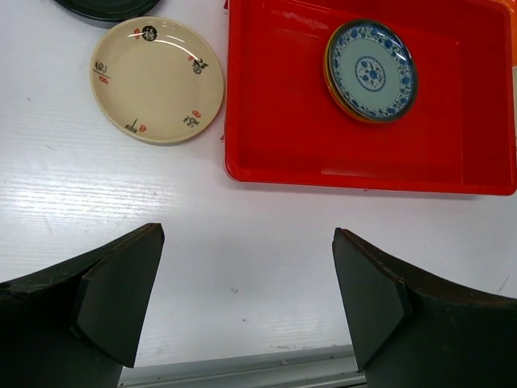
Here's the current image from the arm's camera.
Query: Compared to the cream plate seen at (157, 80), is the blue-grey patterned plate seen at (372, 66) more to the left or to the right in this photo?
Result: right
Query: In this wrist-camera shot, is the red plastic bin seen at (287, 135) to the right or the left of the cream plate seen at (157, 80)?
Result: right
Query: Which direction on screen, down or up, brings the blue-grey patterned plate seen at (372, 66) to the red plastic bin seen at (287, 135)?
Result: down
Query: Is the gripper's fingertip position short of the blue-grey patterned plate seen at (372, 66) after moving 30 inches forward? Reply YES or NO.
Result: NO.
